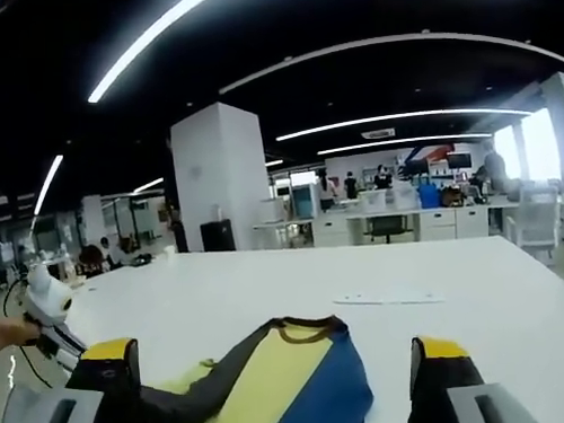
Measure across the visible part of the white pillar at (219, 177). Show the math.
Physical size ≈ 139.3 cm
Endpoints: (177, 184), (266, 171)
Size in the image = sqrt((266 - 177)^2 + (184 - 171)^2) = 90 px
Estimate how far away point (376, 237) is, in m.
3.345
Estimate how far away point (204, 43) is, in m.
1.828
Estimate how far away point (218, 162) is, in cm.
303.4
